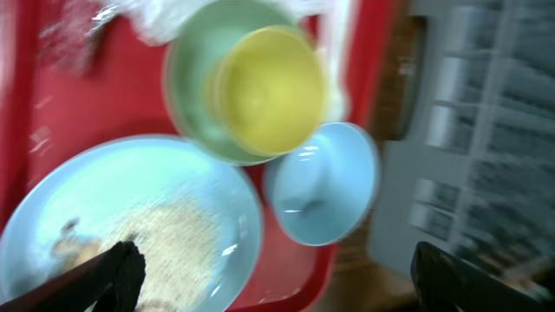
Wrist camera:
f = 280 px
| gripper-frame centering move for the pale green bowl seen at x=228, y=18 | 0.037 metres to the left / 0.073 metres up |
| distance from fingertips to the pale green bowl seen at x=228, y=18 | 0.183 metres |
